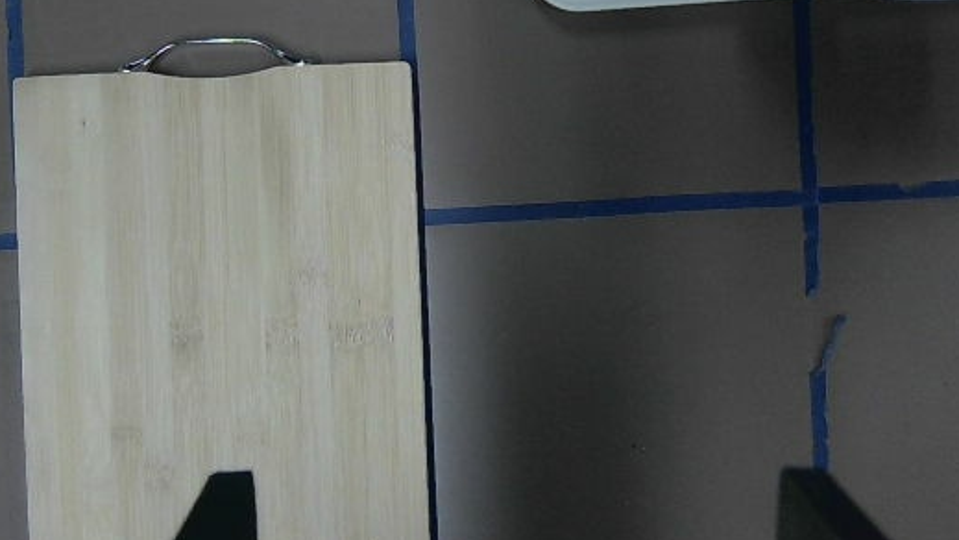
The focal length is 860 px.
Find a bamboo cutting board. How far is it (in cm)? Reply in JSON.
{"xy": [222, 287], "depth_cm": 51.9}
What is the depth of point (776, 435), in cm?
51.8
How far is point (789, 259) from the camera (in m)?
0.517
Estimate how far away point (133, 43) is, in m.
0.527
